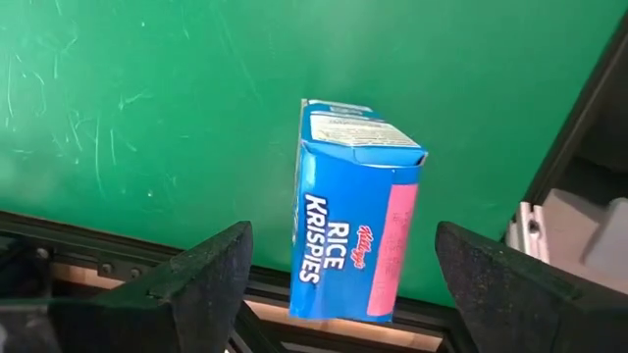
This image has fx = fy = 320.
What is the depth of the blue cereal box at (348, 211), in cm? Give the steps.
True size ~ 3.8 cm
Edge pixels: (293, 207), (411, 217)
Size in the image = sqrt((411 - 293)**2 + (217 - 207)**2) = 118 px
Distance = focal length * true size / size in the image = 320 * 3.8 / 118 = 10.3 cm
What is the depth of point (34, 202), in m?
0.231
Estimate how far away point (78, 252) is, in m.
0.230
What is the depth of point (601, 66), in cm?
21.6
